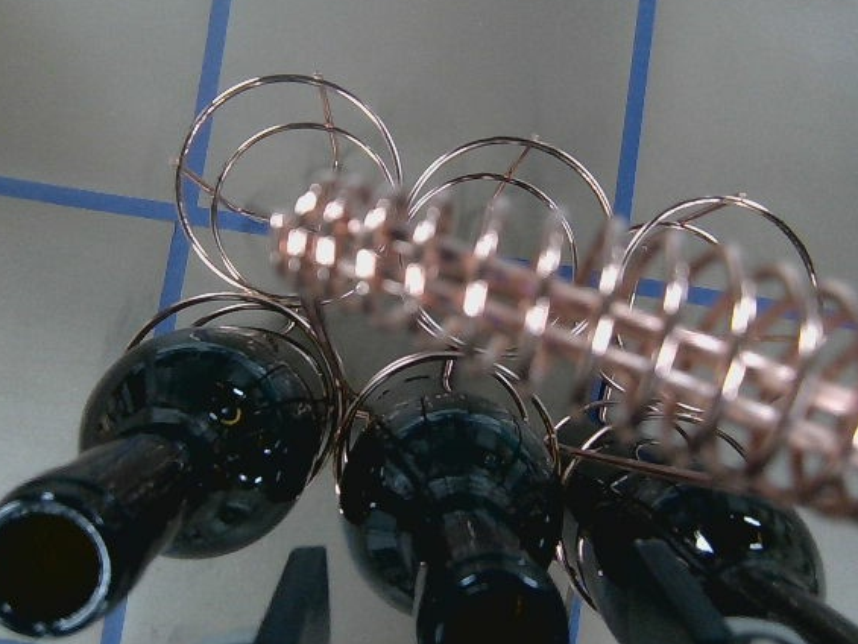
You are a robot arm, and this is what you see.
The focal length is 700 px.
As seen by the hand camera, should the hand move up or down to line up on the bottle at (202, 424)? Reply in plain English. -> In the wrist camera image, pointing straight at the bottle at (202, 424) requires the gripper to move up.
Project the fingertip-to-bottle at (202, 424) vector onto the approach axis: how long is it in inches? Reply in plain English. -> In the gripper's forward direction, the gap from the tips to the bottle at (202, 424) measures 1.3 inches.
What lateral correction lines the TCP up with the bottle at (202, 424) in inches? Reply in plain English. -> Measured left/right from the fingertips, the bottle at (202, 424) sits 2.8 inches left.
